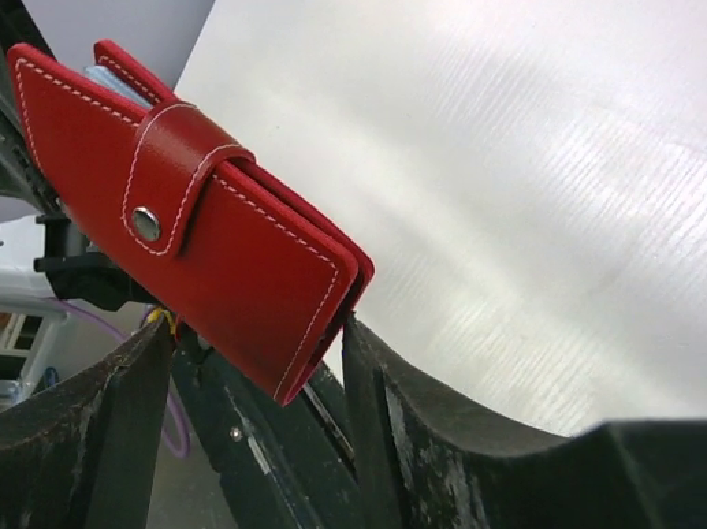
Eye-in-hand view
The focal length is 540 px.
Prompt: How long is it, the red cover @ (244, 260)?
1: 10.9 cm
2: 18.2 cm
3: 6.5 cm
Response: 1

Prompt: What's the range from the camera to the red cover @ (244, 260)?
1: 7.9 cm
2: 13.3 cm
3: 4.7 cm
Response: 2

